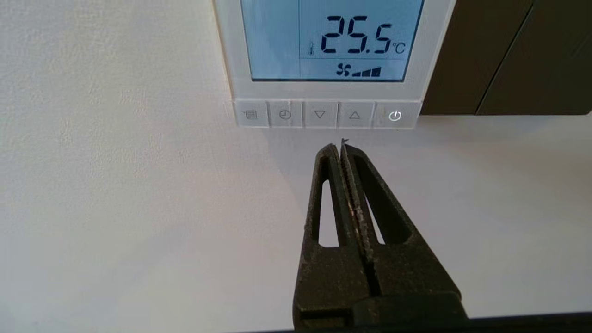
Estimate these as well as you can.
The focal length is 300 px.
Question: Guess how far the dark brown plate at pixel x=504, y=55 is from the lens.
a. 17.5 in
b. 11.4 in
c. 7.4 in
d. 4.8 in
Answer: d.

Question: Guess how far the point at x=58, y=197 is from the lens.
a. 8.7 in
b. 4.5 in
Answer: a.

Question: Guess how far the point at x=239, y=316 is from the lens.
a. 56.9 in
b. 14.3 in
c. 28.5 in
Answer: b.

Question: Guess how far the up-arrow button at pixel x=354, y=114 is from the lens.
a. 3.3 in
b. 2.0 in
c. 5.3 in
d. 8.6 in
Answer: c.

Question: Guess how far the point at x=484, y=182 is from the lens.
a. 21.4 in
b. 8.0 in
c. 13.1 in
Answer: b.

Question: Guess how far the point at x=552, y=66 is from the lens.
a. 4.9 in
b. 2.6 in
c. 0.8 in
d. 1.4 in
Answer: a.

